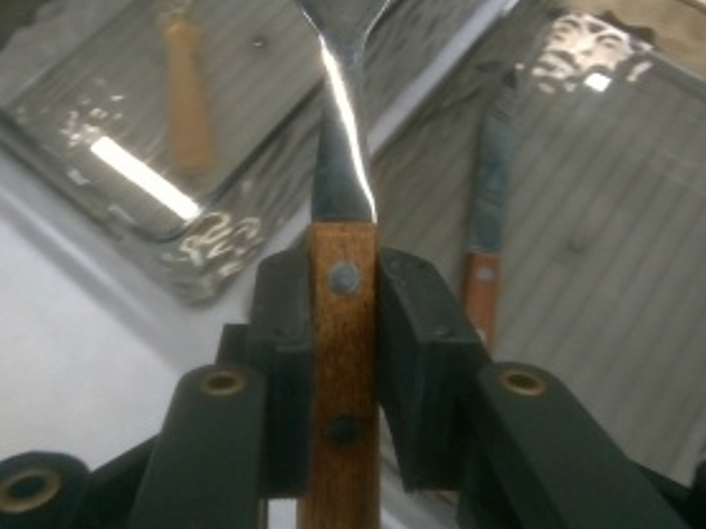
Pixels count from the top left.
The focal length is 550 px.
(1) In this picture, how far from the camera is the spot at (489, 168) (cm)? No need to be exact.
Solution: 26cm
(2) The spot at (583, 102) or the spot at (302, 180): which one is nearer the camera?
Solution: The spot at (302, 180)
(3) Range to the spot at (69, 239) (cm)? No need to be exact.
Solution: 23cm
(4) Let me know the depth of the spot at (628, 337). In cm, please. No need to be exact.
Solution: 24cm
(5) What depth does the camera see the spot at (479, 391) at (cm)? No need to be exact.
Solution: 7cm
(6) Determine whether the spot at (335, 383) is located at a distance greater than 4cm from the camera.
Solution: Yes
